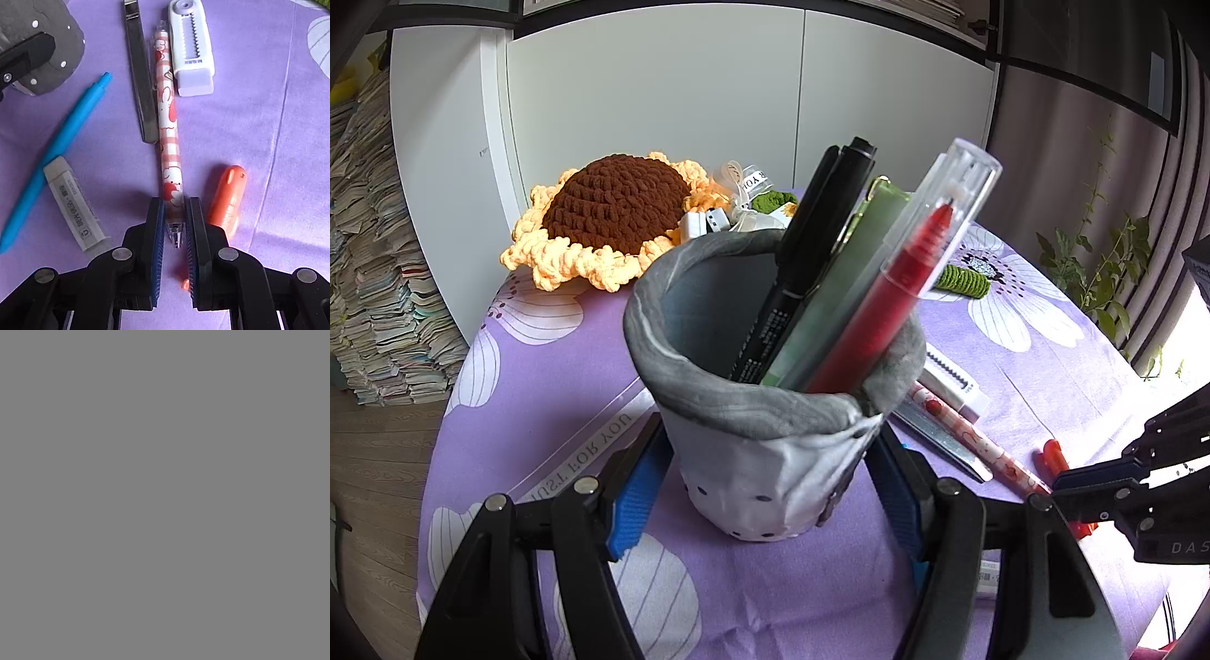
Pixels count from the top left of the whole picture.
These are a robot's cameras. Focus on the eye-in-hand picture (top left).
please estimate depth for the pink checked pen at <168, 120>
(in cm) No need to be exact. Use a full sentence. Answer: The pink checked pen at <168, 120> appears at a camera distance of 14 cm.
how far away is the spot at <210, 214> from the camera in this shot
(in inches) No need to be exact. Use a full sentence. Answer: Measured from the camera, the spot at <210, 214> is 5 in away.
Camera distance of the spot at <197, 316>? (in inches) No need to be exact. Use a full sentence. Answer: The spot at <197, 316> has a depth from the camera of 5 in.
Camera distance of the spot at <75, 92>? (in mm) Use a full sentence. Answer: The spot at <75, 92> is at a depth of 165 mm.
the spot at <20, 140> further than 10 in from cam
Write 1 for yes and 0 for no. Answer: 0
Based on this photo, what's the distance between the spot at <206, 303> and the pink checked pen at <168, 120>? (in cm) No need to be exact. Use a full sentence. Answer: The 3D distance between the spot at <206, 303> and the pink checked pen at <168, 120> comes to 10 cm.
